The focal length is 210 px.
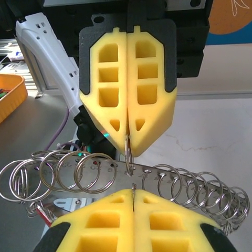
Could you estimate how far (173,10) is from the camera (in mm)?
127

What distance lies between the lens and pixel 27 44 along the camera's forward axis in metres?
0.386

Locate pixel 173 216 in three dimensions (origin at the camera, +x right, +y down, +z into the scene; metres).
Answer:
(0.017, 0.031, 0.071)

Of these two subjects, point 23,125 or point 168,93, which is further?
point 23,125

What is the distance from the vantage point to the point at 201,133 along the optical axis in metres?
0.529

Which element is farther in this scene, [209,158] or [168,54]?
[209,158]

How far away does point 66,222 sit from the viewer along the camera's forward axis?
0.212ft

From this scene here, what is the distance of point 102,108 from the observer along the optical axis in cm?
10.7

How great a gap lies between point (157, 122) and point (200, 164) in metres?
0.394

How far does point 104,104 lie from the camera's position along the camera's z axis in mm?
117

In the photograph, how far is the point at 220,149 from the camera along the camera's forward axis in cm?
48.5

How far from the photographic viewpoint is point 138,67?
110 mm

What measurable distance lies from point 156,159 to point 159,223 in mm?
413

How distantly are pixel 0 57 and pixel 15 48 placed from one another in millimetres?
112

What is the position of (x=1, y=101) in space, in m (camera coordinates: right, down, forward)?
(-0.349, -0.070, 0.584)

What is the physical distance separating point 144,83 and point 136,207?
61 millimetres

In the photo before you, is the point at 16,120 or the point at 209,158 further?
the point at 16,120

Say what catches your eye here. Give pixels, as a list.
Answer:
- thin keyring (129, 157)
